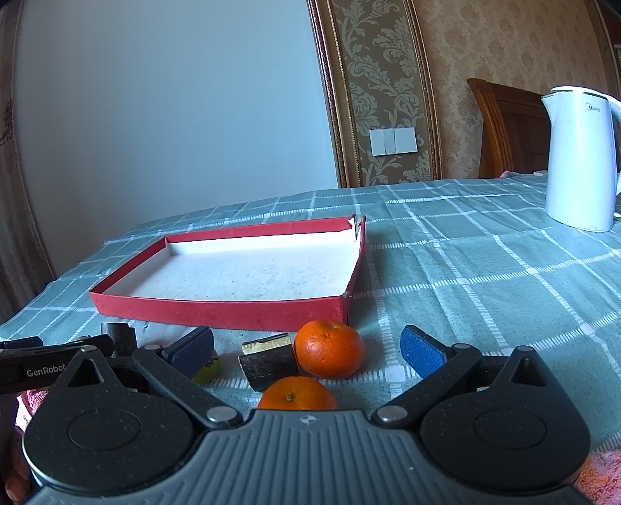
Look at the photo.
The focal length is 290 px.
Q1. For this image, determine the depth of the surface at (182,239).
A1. 17.4 inches.

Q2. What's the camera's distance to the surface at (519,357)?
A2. 2.7 inches.

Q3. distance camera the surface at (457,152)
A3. 39.3 inches.

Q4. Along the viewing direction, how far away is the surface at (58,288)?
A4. 16.4 inches.

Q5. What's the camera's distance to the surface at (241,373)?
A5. 7.8 inches.

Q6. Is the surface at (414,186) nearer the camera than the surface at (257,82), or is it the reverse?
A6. The surface at (414,186).

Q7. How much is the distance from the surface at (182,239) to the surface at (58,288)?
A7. 12.1 inches.

